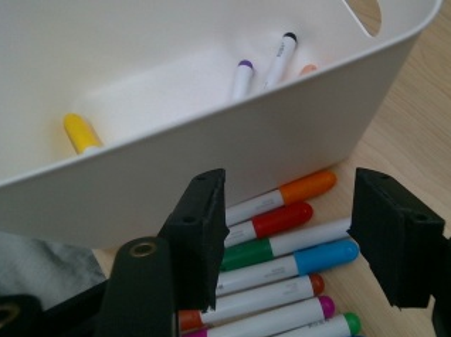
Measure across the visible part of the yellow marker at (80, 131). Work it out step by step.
Physical span ≈ 1.9 cm
Endpoints: (70, 137), (91, 126)
Apparent span = √((91 − 70)² + (137 − 126)²) = 24 px
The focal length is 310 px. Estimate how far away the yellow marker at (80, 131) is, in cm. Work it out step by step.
Depth = focal length × physical span / apparent span = 310 × 1.9 / 24 = 24.5 cm
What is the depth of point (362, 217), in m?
0.095
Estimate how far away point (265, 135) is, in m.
0.153
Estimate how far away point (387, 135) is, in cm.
27.1
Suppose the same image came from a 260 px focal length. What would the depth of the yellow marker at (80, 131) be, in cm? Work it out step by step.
Depth = focal length × physical span / apparent span = 260 × 1.9 / 24 = 20.6 cm
